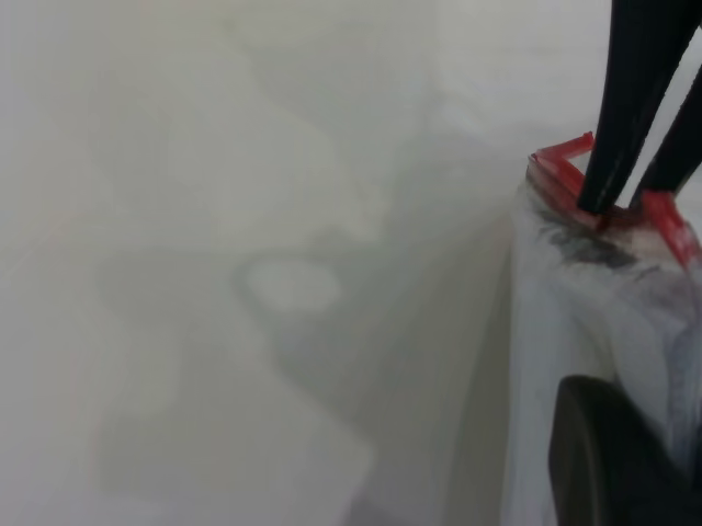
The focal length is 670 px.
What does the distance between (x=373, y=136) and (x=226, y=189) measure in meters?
0.054

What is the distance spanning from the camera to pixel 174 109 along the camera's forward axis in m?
0.222

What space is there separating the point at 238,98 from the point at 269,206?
43mm

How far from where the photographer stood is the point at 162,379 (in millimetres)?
188

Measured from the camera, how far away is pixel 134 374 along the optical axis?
7.35 inches

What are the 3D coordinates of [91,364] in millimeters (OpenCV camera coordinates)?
(-73, 26, 185)

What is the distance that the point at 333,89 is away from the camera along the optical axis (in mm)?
236

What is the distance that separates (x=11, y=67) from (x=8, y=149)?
0.101 feet

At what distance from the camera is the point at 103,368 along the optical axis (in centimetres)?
18.5

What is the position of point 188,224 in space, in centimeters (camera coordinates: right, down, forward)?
(-5.2, -1.4, 20.6)

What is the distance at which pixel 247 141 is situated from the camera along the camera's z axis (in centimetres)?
22.3

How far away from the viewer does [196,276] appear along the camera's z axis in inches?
7.91

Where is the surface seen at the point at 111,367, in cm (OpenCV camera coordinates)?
(-6.8, 2.7, 18.6)

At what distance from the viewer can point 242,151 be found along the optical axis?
22.1cm

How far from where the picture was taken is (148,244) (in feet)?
0.661

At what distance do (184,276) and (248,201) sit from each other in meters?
0.032

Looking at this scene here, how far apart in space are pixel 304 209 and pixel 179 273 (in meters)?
0.044
